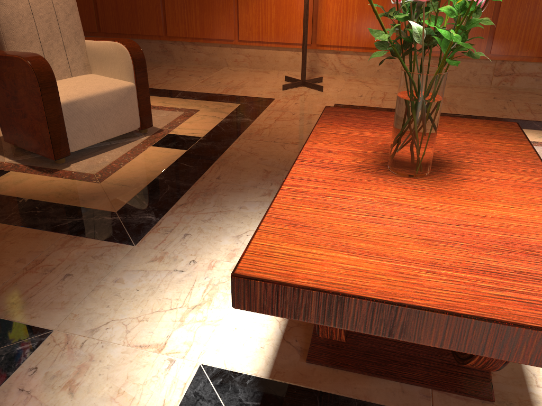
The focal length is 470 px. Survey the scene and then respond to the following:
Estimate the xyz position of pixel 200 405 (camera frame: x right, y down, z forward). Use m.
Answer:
(-0.19, 0.59, 1.25)

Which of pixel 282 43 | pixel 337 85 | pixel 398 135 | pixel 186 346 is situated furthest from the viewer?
pixel 282 43

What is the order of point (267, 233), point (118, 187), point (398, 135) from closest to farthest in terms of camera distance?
1. point (267, 233)
2. point (398, 135)
3. point (118, 187)

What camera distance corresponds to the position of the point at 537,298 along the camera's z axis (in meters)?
0.84

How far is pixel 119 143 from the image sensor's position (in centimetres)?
297

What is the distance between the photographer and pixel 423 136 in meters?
1.24

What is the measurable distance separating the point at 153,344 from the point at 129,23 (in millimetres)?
4371

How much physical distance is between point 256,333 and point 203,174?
1246mm

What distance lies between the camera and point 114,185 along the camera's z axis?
2428 millimetres

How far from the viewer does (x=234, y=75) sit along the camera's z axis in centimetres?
466

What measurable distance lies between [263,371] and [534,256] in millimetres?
793

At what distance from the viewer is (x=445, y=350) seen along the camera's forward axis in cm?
139

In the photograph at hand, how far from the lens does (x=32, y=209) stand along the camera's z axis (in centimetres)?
220

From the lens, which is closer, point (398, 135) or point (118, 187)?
point (398, 135)

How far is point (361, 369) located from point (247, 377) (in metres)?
0.33

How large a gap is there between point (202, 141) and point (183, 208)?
877 millimetres

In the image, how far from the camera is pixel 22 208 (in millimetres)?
2203

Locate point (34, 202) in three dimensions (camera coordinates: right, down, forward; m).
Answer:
(-1.14, 0.09, 2.25)

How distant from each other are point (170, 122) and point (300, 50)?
194 cm

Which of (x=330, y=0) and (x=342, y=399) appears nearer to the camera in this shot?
(x=342, y=399)

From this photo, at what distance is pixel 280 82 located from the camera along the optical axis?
175 inches

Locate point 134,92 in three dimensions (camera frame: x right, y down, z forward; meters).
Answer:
(-0.86, -0.57, 2.94)

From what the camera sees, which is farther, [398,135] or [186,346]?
[186,346]
